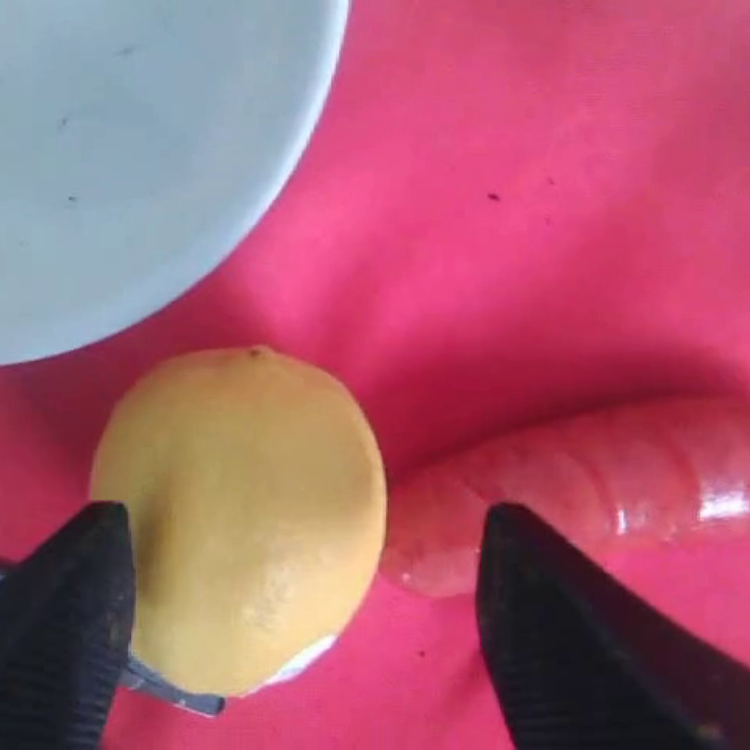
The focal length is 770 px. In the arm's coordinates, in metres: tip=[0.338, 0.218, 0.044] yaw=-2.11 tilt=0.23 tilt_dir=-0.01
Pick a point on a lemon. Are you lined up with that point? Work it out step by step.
Lemon: pixel (236, 517)
Spot straight below the gripper: (316, 544)
Offset right in the image ~ -0.013 m
Offset up in the image ~ 0.005 m
Image right, in the arm's axes = (cos(yaw), sin(yaw)) = (cos(-2.11), sin(-2.11)) = (-0.513, -0.858)
Image up, in the arm's axes = (-sin(yaw), cos(yaw)) = (0.858, -0.513)
Move = offset right * image right + offset up * image up = -0.013 * (-0.513, -0.858) + 0.005 * (0.858, -0.513) = (0.011, 0.009) m
Target = tip + move = (0.338, 0.218) + (0.011, 0.009) = (0.349, 0.227) m
Distance to move = sqrt(0.011**2 + 0.009**2) = 0.014 m
Lined up (within 0.02 m)? 0.014 < 0.02, so yes
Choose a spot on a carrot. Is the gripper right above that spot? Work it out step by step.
Carrot: pixel (603, 486)
Spot straight below the gripper: (316, 544)
Offset right in the image ~ 0.053 m
Offset up in the image ~ 0.004 m
Image right, in the arm's axes = (cos(yaw), sin(yaw)) = (cos(-2.11), sin(-2.11)) = (-0.513, -0.858)
Image up, in the arm's axes = (-sin(yaw), cos(yaw)) = (0.858, -0.513)
Move = offset right * image right + offset up * image up = 0.053 * (-0.513, -0.858) + 0.004 * (0.858, -0.513) = (-0.024, -0.048) m
Target = tip + move = (0.338, 0.218) + (-0.024, -0.048) = (0.314, 0.170) m
Distance to move = sqrt((-0.024)**2 + (-0.048)**2) = 0.054 m
Lined up (within 0.02 m)? 0.054 >= 0.02, so no
